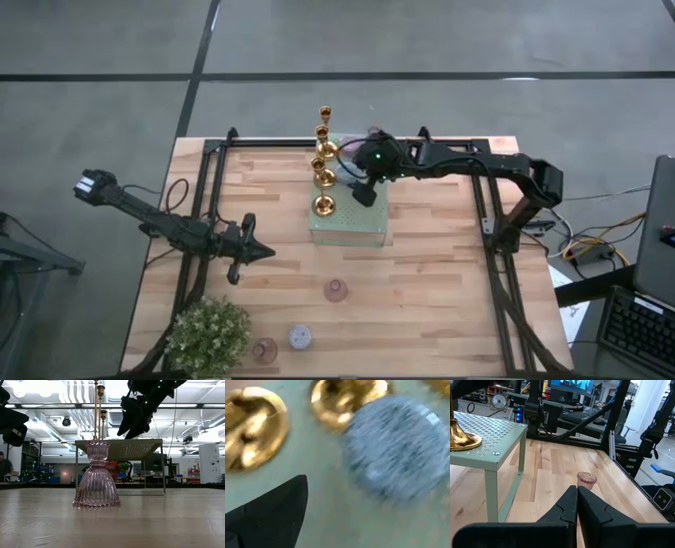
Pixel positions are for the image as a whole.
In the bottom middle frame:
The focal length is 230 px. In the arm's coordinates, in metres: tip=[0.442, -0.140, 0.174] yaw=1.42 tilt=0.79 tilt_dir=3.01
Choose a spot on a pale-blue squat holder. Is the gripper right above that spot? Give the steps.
Pale-blue squat holder: pixel (398, 453)
Going straight down, the gripper lands at: (389, 492)
Offset right in the picture ≈ 0.005 m
Offset up in the picture ≈ 0.021 m
Picture right, in the arm's axes = (cos(yaw), sin(yaw)) = (cos(1.42), sin(1.42)) = (0.150, 0.989)
Picture up, in the arm's axes = (-sin(yaw), cos(yaw)) = (-0.989, 0.150)
Move = offset right · picture right + offset up · picture up = 0.005 · (0.150, 0.989) + 0.021 · (-0.989, 0.150) = (-0.020, 0.008) m
New position = tip + move = (0.442, -0.140) + (-0.020, 0.008) = (0.422, -0.132) m
Length of the move = √((-0.020)² + 0.008²) = 0.022 m
Lined up (within 0.02 m)? 0.022 ≥ 0.02, so no
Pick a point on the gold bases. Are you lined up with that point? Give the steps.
Gold bases: pixel (243, 428)
Going straight down, the gripper lands at: (389, 492)
Offset right in the picture ≈ -0.099 m
Offset up in the picture ≈ 0.050 m
Picture right, in the arm's axes = (cos(yaw), sin(yaw)) = (cos(1.42), sin(1.42)) = (0.150, 0.989)
Picture up, in the arm's axes = (-sin(yaw), cos(yaw)) = (-0.989, 0.150)
Move = offset right · picture right + offset up · picture up = -0.099 · (0.150, 0.989) + 0.050 · (-0.989, 0.150) = (-0.064, -0.090) m
New position = tip + move = (0.442, -0.140) + (-0.064, -0.090) = (0.378, -0.230) m
Length of the move = √((-0.064)² + (-0.090)²) = 0.110 m
Lined up (within 0.02 m)? 0.110 ≥ 0.02, so no
